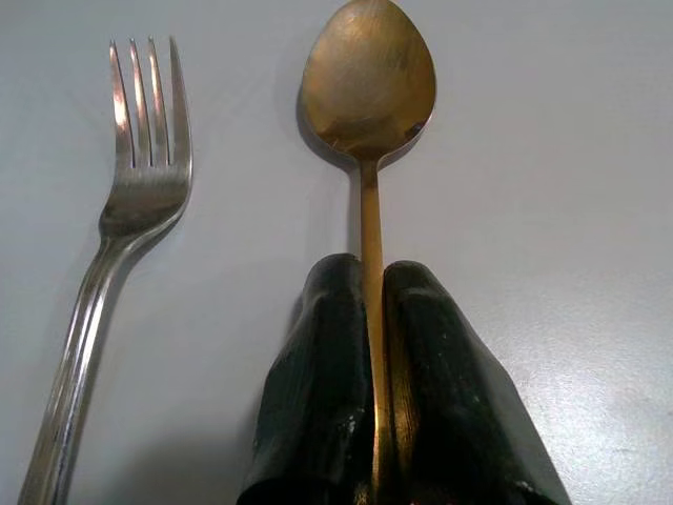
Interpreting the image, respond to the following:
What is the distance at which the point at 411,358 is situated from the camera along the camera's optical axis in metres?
0.068

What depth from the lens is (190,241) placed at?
0.395 ft

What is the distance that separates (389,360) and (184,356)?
0.054 m

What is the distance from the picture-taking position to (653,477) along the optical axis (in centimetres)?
8.9

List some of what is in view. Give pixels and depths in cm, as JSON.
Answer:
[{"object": "gold spoon", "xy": [367, 95], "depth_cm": 12.9}]

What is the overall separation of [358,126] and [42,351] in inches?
4.11

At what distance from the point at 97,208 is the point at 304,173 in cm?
6.4

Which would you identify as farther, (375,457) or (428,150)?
(428,150)

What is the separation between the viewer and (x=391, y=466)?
71 mm

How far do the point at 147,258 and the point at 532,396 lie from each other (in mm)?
105

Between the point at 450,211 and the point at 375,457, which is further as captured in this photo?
the point at 450,211

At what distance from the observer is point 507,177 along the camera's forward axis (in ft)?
0.401

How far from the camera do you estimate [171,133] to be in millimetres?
133

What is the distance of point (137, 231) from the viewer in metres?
0.116

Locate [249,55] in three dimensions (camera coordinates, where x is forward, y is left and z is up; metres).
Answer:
(0.149, 0.030, 0.068)

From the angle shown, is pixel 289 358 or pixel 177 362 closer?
pixel 289 358

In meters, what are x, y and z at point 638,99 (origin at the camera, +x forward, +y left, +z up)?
(0.130, -0.093, 0.046)

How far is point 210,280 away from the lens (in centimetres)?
11.4
